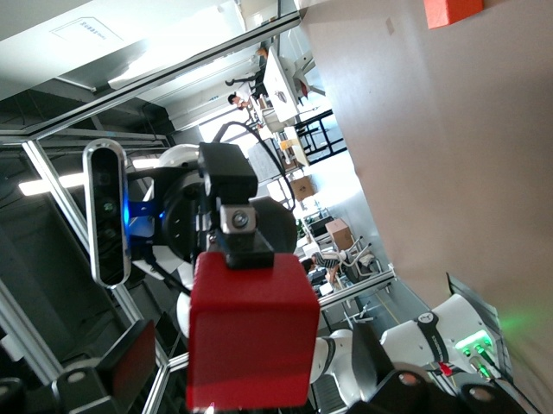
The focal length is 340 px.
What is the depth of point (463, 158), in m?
0.61
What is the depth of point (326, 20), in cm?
98.5
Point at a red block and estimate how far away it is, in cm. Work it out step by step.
Location: (254, 318)
Edges: (190, 329), (315, 334)
Apparent size = sqrt((315 - 190)^2 + (334 - 329)^2) = 125 px
True size: about 5.7 cm
Distance = focal length * true size / apparent size = 340 * 5.7 / 125 = 15.5 cm
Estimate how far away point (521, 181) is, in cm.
48.8
